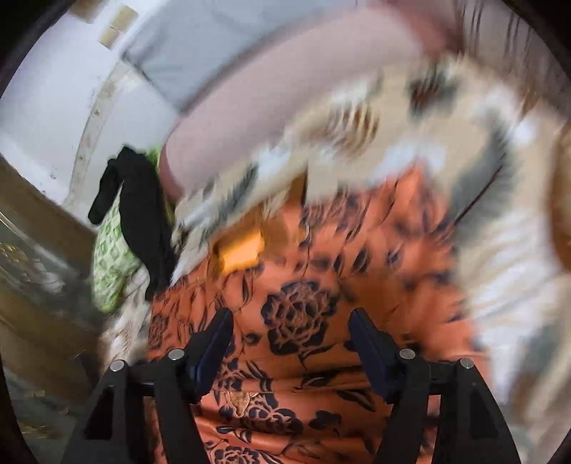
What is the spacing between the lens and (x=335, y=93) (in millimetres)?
299

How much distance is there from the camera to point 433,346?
0.118 m

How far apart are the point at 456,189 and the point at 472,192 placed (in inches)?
0.66

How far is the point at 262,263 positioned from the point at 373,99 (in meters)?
0.305

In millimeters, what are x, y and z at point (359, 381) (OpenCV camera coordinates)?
(53, 97, 137)

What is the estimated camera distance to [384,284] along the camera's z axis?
0.164m

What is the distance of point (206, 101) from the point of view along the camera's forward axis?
0.391 metres

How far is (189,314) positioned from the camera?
0.943 feet

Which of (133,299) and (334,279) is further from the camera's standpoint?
(133,299)

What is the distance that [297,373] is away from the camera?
0.547 ft

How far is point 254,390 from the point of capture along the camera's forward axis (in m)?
0.179

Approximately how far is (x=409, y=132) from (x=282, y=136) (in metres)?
0.223

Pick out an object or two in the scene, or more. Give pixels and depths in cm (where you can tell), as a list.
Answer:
- blanket (464, 178): 15.5 cm
- black garment (143, 214): 44.6 cm
- white wall (54, 107)

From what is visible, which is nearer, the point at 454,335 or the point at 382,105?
the point at 454,335

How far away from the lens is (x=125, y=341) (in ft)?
1.531

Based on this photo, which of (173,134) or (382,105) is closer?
(382,105)

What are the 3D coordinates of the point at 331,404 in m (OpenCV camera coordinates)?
(0.033, 0.119, 0.139)

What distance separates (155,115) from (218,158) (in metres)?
0.435
